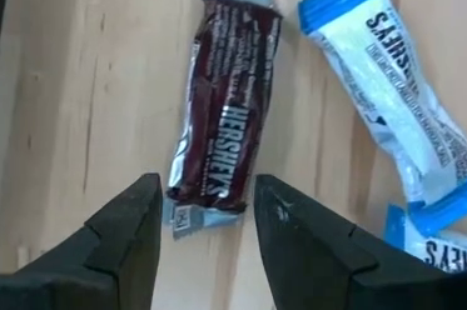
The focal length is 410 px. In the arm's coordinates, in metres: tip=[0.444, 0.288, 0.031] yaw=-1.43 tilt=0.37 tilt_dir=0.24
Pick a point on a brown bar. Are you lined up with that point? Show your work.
Brown bar: pixel (224, 151)
Where the gripper would land: (209, 184)
Gap right in the picture ≈ 0.005 m
Gap up in the picture ≈ 0.010 m
Picture right, in the arm's axes = (cos(yaw), sin(yaw)) = (cos(-1.43), sin(-1.43)) = (0.140, -0.990)
Picture up, in the arm's axes = (-sin(yaw), cos(yaw)) = (0.990, 0.140)
Move = gap right × picture right + gap up × picture up = 0.005 × (0.140, -0.990) + 0.010 × (0.990, 0.140) = (0.011, -0.004) m
Target = tip + move = (0.444, 0.288) + (0.011, -0.004) = (0.455, 0.284) m
Length of the move = √(0.011² + (-0.004)²) = 0.012 m
Lined up (within 0.02 m)? 0.012 < 0.02, so yes
